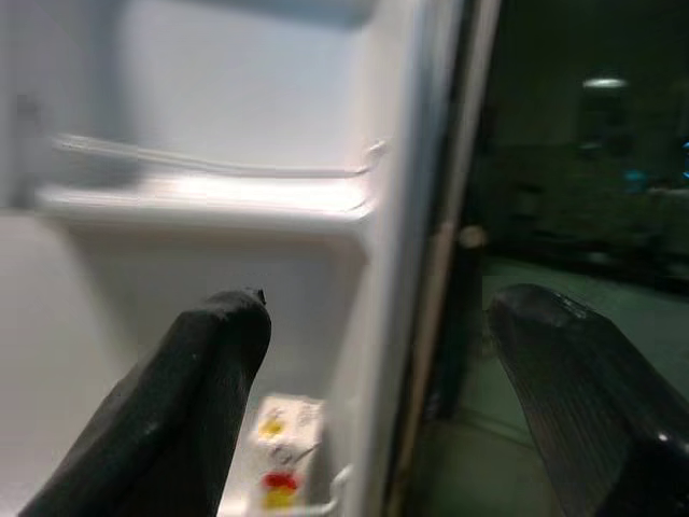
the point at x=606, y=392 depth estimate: 6.2 cm
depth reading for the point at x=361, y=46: 20.1 cm
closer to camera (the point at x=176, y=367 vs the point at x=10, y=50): the point at x=176, y=367
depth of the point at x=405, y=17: 19.7 cm
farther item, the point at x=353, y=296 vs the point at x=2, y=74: the point at x=353, y=296
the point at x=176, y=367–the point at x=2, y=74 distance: 14.8 cm
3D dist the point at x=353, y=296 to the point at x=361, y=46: 12.5 cm
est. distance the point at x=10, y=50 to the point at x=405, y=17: 15.4 cm
